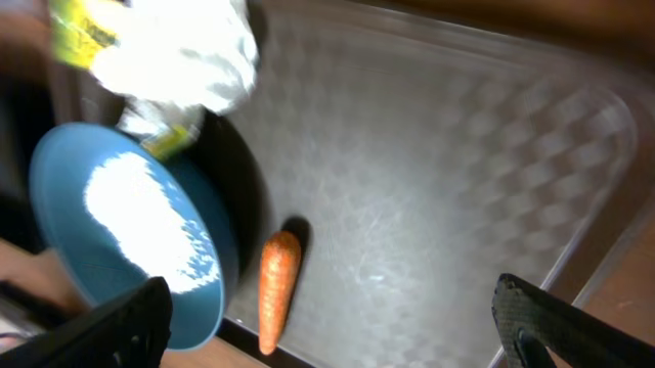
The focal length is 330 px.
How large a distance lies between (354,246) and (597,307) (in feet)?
0.477

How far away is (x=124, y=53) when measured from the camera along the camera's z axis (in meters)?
0.216

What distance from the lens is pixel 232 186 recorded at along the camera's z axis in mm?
259

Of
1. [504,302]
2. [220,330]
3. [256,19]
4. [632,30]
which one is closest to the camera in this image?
[504,302]

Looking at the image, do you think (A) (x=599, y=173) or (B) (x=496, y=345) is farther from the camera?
(B) (x=496, y=345)

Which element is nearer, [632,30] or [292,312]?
[632,30]

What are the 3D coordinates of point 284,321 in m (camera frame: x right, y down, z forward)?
(-0.033, 0.115, 0.273)

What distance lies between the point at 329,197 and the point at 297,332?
0.136 m

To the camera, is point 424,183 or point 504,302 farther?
point 424,183

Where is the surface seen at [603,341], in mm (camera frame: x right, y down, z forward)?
(52, 29, 61)

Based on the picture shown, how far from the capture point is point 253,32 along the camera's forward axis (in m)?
0.209

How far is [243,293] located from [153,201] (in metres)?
0.116

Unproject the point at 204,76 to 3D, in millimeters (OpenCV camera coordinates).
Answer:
(-75, -67, 207)

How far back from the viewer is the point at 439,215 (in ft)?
0.670

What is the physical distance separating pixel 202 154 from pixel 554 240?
0.243m

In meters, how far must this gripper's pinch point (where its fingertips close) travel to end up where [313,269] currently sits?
0.165

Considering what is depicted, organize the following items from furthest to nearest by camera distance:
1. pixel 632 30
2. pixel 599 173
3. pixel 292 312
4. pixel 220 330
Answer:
pixel 220 330
pixel 292 312
pixel 599 173
pixel 632 30

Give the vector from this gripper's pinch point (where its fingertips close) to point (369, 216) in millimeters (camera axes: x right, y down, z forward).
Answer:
(31, -12, 128)

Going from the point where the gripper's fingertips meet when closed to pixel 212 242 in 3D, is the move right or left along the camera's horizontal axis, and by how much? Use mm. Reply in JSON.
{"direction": "left", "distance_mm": 74}

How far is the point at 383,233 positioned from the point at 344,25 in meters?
0.132

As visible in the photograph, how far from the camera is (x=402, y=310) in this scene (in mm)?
237

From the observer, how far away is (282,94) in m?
0.217

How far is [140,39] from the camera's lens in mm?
208

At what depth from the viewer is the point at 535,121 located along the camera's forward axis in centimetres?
16.8

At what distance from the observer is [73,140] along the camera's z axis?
258 mm

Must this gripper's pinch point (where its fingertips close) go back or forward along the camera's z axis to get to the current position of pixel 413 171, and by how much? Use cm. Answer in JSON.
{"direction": "forward", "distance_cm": 10.6}

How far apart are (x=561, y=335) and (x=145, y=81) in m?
0.245
